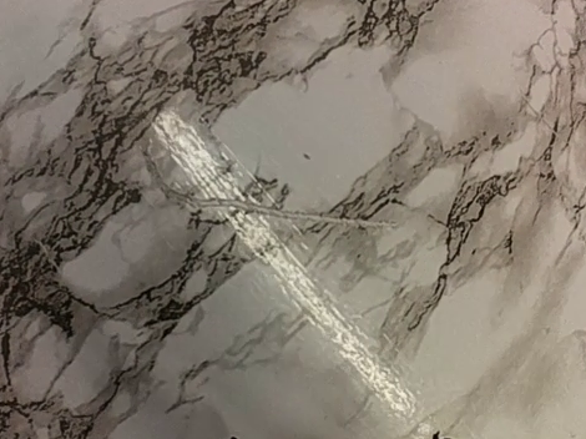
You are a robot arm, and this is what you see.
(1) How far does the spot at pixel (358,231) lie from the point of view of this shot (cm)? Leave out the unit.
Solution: 12.3
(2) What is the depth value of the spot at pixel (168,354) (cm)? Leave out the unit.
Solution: 10.9
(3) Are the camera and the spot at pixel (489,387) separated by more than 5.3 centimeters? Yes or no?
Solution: yes
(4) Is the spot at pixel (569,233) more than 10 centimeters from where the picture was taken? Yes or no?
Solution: yes
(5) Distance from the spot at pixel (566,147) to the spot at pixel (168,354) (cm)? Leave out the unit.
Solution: 16.2
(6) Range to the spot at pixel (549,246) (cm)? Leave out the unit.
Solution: 13.6
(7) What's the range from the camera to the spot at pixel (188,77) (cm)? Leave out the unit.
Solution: 11.7
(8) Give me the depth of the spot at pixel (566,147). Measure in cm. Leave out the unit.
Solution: 14.2
